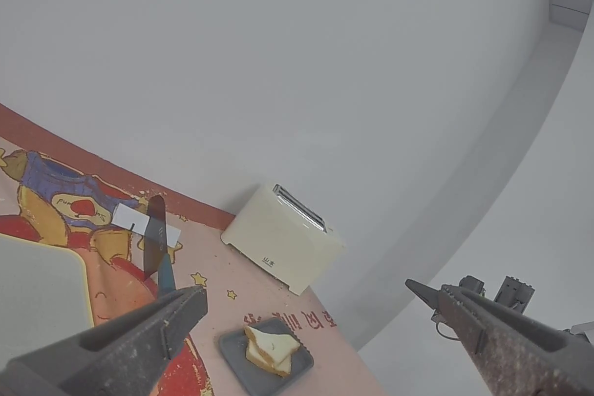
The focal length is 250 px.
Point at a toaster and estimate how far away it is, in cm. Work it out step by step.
Location: (276, 231)
Edge pixels: (243, 207), (324, 270)
Span in the image = √((324 - 243)² + (270 - 207)²) = 103 px
Physical span ≈ 23.0 cm
Depth = focal length · physical span / span in the image = 250 · 23.0 / 103 = 55.8 cm
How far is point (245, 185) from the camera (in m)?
0.644
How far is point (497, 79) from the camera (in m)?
1.044
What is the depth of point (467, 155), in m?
1.094
